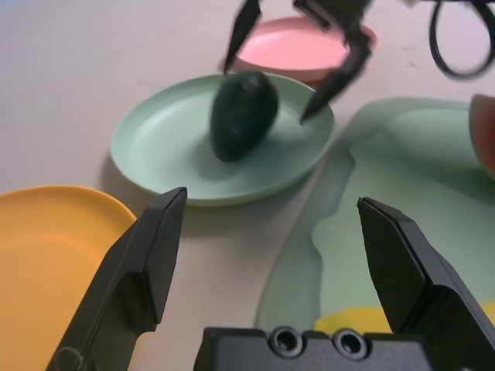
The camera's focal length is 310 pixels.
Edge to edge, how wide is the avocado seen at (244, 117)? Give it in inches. 2.0 inches
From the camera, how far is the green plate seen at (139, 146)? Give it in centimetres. 27.6 centimetres
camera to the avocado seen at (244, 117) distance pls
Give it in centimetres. 23.7 centimetres
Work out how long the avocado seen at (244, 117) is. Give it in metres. 0.076 metres
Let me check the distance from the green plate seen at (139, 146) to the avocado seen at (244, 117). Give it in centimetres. 10.4 centimetres
